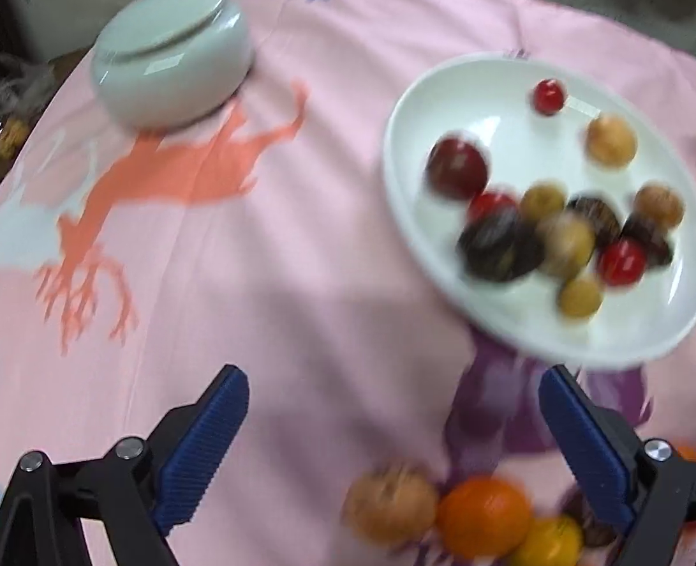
- the surface at <226, 546> camera depth: 163 mm
- the surface at <513, 209> depth (from camera): 186 mm
- the surface at <83, 231> depth value: 233 mm
- real distance the surface at <192, 432> to the surface at <226, 546>: 132 mm
- the surface at <381, 129> camera range: 262 mm
- depth to the surface at <192, 432>: 83 mm
- spatial distance the surface at <381, 129> to the surface at <513, 209>: 121 mm
- the surface at <240, 278> distance to camera: 221 mm
